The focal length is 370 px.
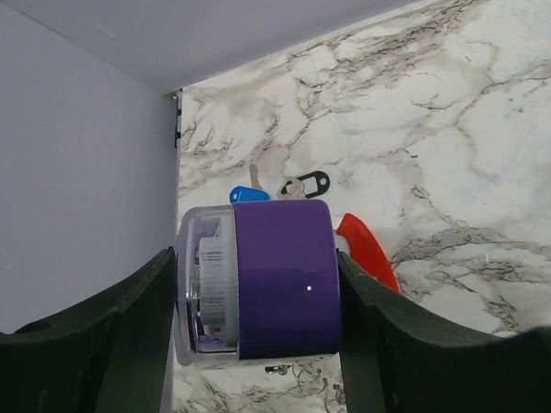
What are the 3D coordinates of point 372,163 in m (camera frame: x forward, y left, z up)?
(0.307, -0.081, 0.036)

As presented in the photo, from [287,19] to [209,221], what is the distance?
0.286 meters

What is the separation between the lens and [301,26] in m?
0.350

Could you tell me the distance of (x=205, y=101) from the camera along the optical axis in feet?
1.340

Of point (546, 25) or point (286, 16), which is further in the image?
point (286, 16)

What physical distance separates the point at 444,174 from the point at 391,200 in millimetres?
44

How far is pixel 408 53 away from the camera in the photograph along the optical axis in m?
0.307

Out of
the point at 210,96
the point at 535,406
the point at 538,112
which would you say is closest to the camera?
the point at 535,406

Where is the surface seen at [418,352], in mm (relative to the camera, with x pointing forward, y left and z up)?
(62, -25, -25)

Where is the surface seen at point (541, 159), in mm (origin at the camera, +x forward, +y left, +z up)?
(250, -184, 33)

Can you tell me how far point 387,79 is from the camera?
0.312m

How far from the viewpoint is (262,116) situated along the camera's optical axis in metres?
0.369

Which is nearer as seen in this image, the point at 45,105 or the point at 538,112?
the point at 538,112

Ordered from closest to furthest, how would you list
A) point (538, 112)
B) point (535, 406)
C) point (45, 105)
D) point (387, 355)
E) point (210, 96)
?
point (535, 406) < point (387, 355) < point (538, 112) < point (45, 105) < point (210, 96)

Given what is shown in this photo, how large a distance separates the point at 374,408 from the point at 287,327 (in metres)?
0.031

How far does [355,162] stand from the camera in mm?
314

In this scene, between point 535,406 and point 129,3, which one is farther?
point 129,3

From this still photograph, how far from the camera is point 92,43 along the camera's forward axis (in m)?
0.363

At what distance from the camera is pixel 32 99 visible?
0.319 meters

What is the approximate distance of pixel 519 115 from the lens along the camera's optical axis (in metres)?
0.261

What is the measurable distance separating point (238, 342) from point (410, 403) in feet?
0.177

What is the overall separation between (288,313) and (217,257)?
0.027 metres

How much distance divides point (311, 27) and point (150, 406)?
34.5 centimetres
